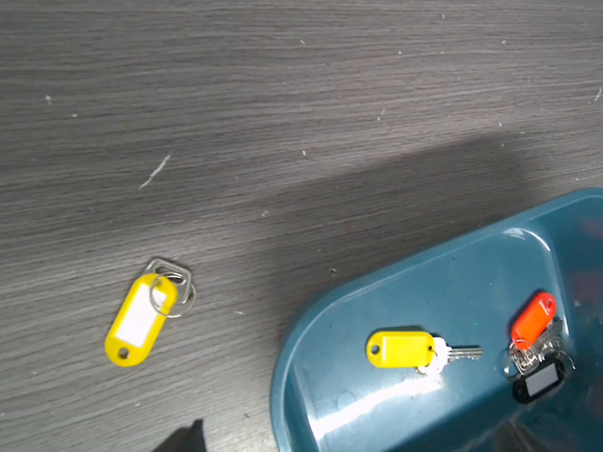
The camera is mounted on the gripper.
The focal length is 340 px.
Distance of the yellow-tagged key seen at x=394, y=349 from the lens?
224 mm
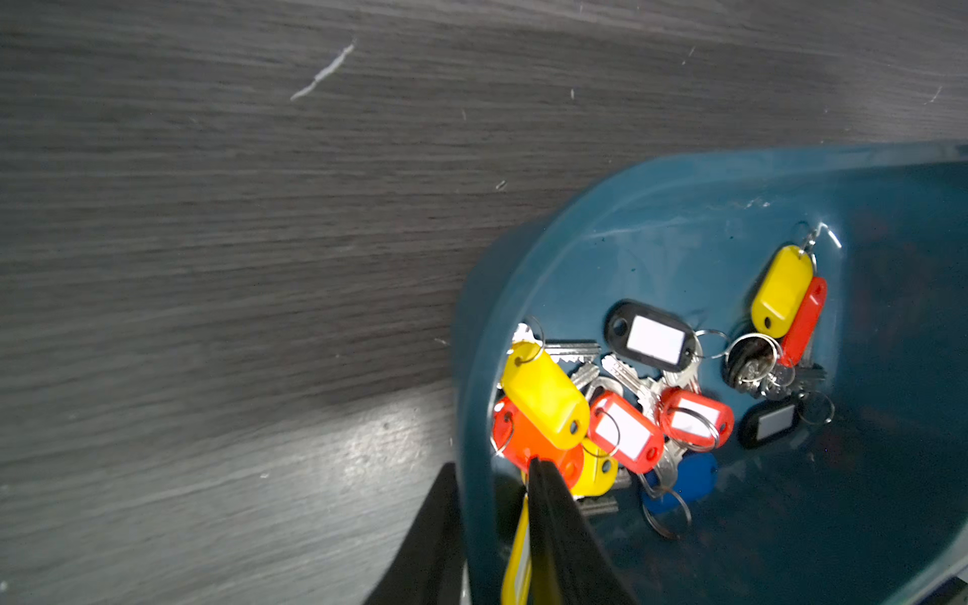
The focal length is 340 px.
Distance of the red-tagged key seen at x=620, y=427 from the lens?
129 mm
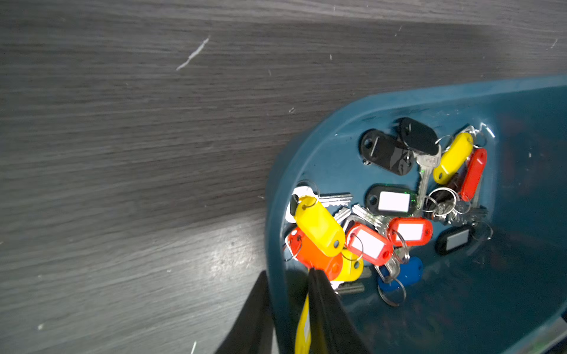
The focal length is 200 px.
Distance of the yellow tag seen at x=453, y=159 from the lens?
157 mm
